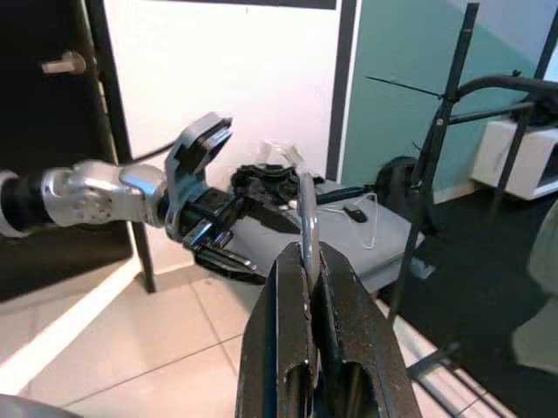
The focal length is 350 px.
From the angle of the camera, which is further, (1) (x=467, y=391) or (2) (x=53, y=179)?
(1) (x=467, y=391)

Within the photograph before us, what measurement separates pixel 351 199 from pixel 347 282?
1.129 m

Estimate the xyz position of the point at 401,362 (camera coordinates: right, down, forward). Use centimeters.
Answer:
(2.3, 3.0, 6.6)

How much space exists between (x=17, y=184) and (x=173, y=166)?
18.2 centimetres

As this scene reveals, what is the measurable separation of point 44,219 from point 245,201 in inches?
8.25

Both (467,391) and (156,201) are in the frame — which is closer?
(156,201)

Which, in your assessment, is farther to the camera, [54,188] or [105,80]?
[105,80]

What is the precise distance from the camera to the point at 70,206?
352 millimetres

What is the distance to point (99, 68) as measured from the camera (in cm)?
105.4

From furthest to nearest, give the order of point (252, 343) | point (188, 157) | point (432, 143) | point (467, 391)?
point (467, 391) > point (432, 143) > point (188, 157) > point (252, 343)

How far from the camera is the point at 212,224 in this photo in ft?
1.084

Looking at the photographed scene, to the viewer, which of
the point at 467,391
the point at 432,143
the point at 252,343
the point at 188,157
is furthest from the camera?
the point at 467,391

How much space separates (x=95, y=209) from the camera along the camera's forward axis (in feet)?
1.172

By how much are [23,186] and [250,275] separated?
0.251m

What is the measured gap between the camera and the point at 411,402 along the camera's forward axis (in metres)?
0.062

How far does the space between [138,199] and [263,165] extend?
36.43 inches

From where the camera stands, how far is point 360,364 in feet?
0.204

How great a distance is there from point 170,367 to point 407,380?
1148mm

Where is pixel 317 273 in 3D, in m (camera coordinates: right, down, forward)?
(0.009, 0.016, 0.083)

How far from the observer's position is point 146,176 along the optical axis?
35.8 centimetres

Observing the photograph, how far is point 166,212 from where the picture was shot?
0.345 metres

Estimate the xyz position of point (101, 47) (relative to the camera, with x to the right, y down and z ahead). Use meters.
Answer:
(-0.525, -0.462, 1.013)

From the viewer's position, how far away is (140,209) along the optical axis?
357mm
